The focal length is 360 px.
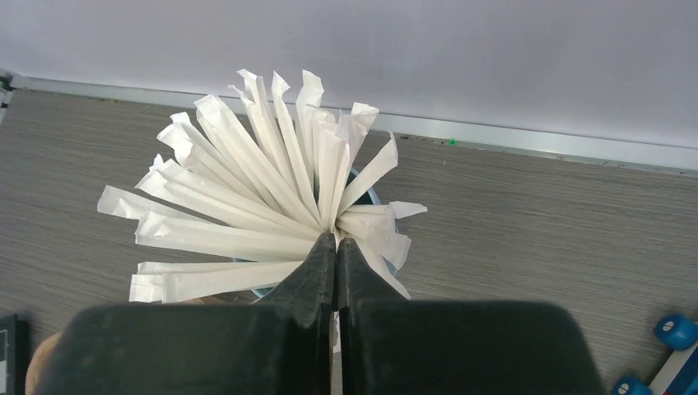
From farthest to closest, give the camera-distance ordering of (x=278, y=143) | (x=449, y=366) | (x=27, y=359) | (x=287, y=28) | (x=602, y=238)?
(x=27, y=359), (x=602, y=238), (x=287, y=28), (x=278, y=143), (x=449, y=366)

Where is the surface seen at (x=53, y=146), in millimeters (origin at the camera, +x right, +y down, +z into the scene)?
(-421, -80, 510)

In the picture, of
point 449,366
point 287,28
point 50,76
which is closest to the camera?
point 449,366

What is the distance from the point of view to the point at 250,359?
31 millimetres

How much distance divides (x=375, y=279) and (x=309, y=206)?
0.089 metres

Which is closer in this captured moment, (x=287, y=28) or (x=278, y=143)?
(x=278, y=143)

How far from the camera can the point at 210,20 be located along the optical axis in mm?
311

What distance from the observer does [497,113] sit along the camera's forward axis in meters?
0.357

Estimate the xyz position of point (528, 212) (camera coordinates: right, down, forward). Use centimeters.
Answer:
(18.0, 1.1, 34.8)

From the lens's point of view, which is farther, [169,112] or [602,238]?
[169,112]

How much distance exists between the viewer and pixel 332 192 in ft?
0.579

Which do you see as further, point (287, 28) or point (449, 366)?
point (287, 28)

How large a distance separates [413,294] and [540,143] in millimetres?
200

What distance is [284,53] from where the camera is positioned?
338 mm

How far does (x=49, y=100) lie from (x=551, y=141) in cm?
68.4

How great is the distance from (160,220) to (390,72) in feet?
0.785

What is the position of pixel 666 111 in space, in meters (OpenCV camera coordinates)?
(0.268, -0.075, 0.293)

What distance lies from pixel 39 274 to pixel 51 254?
1.15 inches

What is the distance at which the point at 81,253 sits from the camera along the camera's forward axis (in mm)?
457

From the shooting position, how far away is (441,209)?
36.8 centimetres

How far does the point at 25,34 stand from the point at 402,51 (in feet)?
1.475

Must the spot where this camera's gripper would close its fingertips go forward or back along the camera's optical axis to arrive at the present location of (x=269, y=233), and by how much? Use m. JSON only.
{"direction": "forward", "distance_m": 0.032}

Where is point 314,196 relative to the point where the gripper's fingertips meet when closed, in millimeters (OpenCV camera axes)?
(-13, -21, 34)

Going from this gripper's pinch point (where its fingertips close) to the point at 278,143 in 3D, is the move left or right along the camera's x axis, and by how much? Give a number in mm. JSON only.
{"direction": "left", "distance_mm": 31}

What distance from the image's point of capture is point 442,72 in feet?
1.030

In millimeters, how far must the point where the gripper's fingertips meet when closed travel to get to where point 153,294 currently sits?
102

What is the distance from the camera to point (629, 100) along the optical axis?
29.0 centimetres
